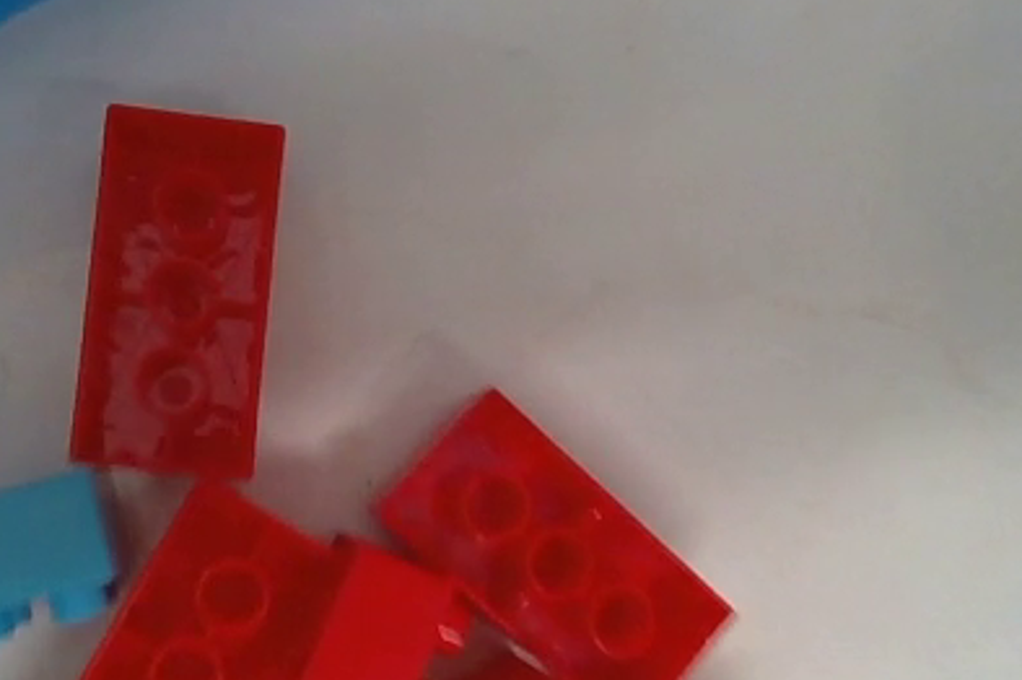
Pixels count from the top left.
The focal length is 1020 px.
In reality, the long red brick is 3.2 centimetres wide.
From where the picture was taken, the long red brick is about 18.1 centimetres away.
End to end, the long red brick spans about 6.4 centimetres.
